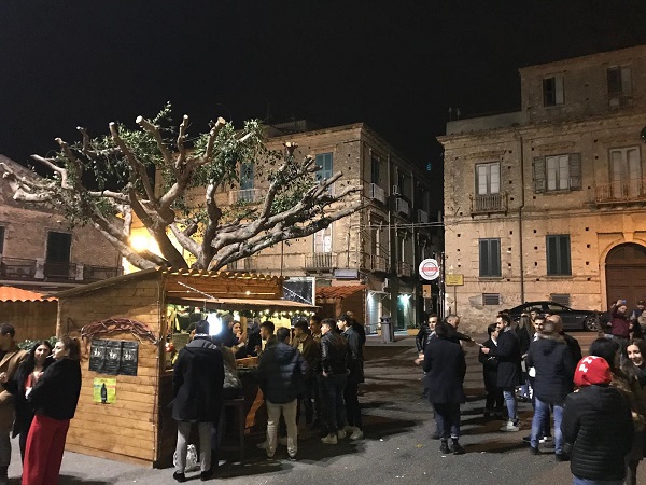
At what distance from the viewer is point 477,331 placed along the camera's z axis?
23.2 m

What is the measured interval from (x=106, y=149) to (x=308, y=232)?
218 inches

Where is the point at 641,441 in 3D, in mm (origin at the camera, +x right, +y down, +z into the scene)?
(2560, 1598, 4082)

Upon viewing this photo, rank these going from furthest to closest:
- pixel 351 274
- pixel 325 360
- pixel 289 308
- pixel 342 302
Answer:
pixel 351 274 > pixel 342 302 > pixel 289 308 > pixel 325 360

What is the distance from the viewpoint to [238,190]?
92.9 ft

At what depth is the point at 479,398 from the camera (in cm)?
1009

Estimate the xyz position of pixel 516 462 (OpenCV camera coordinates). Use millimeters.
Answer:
(2348, 2675, 6164)

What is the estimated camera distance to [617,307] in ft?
33.0

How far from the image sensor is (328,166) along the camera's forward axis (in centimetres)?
2691

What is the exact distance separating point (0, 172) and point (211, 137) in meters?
20.8

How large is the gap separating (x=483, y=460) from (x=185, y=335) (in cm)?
579

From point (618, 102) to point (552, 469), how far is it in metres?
20.6

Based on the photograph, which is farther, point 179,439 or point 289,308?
point 289,308

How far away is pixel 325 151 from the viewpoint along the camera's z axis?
88.2 ft

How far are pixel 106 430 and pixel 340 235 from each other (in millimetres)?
20112

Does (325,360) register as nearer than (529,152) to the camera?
Yes

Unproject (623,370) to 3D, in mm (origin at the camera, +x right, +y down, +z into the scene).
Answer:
(2665, 1130, 4492)

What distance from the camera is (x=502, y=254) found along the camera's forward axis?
23141 mm

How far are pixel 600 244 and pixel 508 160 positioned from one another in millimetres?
5333

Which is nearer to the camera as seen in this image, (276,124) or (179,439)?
(179,439)

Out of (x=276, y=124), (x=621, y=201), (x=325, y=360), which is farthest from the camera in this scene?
(x=276, y=124)

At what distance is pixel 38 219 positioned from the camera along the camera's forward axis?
2784 centimetres

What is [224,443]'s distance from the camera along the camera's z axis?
6656 mm
